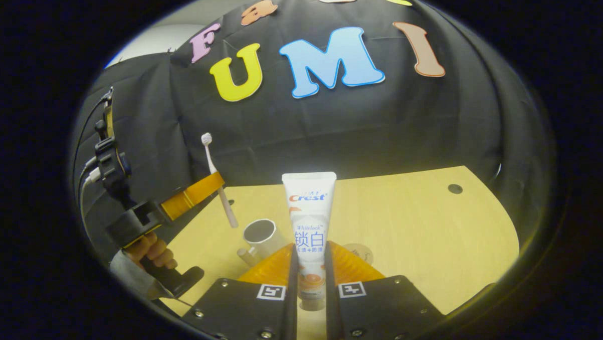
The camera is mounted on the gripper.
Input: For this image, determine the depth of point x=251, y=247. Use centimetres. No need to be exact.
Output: 28 cm.
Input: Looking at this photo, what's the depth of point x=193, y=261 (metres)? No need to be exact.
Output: About 0.33 m.
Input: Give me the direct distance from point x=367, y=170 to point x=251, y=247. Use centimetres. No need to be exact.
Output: 53 cm or so.
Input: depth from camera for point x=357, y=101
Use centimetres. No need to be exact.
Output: I'd estimate 51 cm.
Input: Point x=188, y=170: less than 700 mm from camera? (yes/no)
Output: no
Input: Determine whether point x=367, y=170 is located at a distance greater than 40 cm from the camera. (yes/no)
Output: yes
